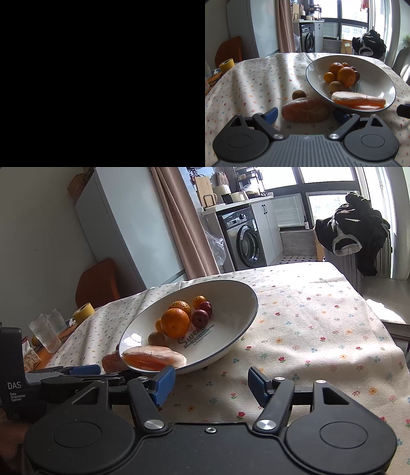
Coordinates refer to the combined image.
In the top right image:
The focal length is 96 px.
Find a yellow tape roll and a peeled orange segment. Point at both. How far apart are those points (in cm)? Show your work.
Yellow tape roll: at (227, 65), depth ~ 30.4 cm
Peeled orange segment: at (305, 111), depth ~ 13.7 cm
Difference in the image plane ~ 36.9 cm
Depth difference = 30.4 - 13.7 = 16.7 cm
Straight-line distance = sqrt(difference in the image plane**2 + depth difference**2) = sqrt(36.9**2 + 16.7**2) = 40.5 cm
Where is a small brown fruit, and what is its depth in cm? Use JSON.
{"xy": [299, 95], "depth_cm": 16.3}
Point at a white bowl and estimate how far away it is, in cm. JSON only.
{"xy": [312, 72], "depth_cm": 20.4}
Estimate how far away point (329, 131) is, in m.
0.128
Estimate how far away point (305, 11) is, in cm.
206.7
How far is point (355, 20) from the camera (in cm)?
181.8
